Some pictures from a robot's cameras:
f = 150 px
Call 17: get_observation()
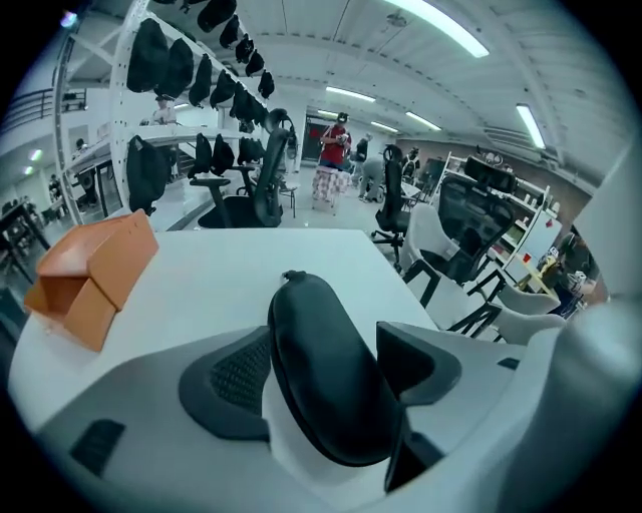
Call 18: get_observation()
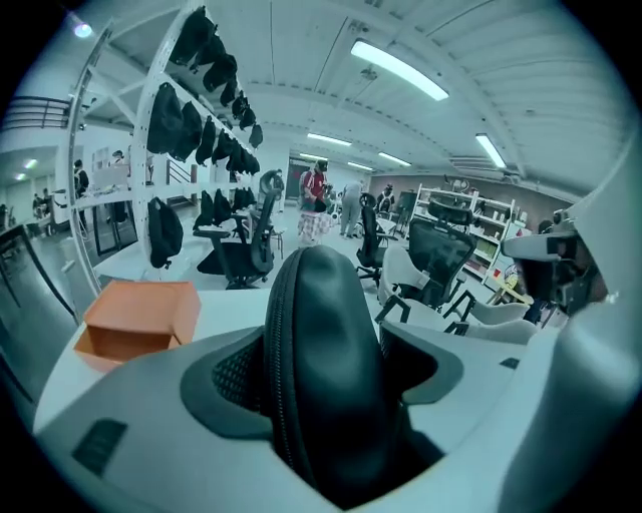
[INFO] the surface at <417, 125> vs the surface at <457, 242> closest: The surface at <457, 242>.
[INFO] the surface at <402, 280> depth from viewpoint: 1.032 meters.
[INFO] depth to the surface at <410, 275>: 1.030 meters.
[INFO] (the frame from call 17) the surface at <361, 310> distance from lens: 0.193 meters.
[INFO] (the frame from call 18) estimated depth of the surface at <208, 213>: 0.745 meters.
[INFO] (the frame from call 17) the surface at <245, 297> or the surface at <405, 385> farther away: The surface at <245, 297>.
